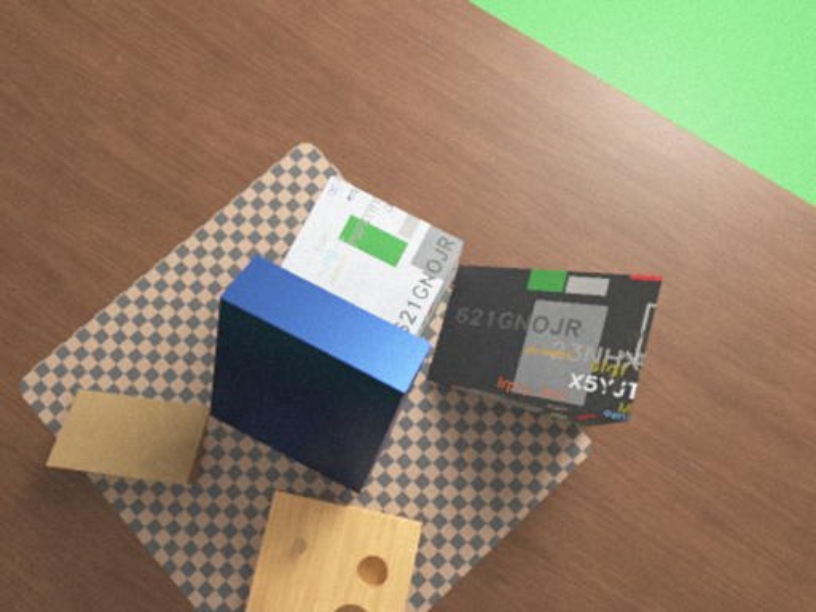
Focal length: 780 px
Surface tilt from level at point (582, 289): 42 deg
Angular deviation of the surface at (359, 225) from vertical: 90 deg
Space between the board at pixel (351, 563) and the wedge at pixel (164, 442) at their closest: 3 inches
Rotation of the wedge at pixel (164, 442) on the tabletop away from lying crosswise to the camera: 8 deg
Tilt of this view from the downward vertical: 11 deg
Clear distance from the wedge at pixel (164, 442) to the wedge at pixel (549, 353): 8 inches
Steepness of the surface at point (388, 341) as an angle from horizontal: 31 deg
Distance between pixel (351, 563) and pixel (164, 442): 7 inches
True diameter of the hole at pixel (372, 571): 1 inch
